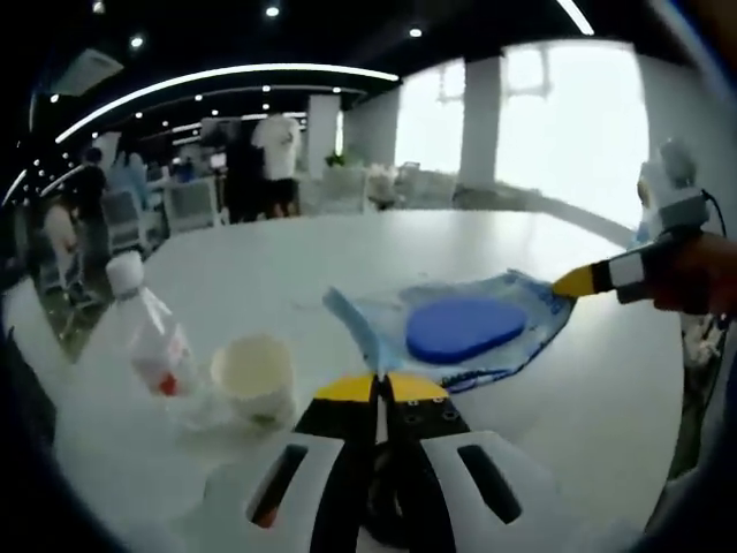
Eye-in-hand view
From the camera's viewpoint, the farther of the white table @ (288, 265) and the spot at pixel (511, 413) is the white table @ (288, 265).
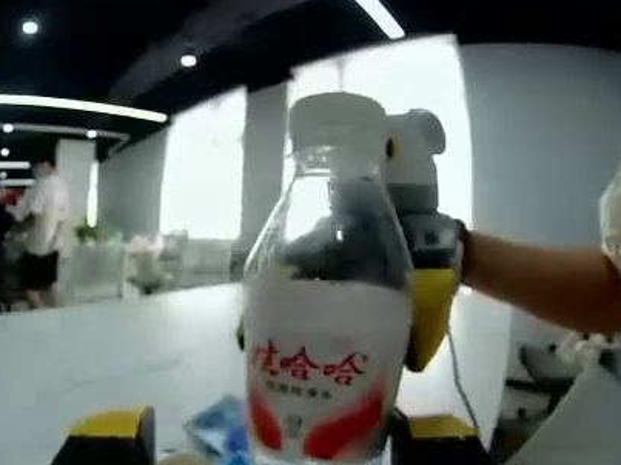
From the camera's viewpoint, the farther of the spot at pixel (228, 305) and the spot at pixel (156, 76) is the spot at pixel (156, 76).
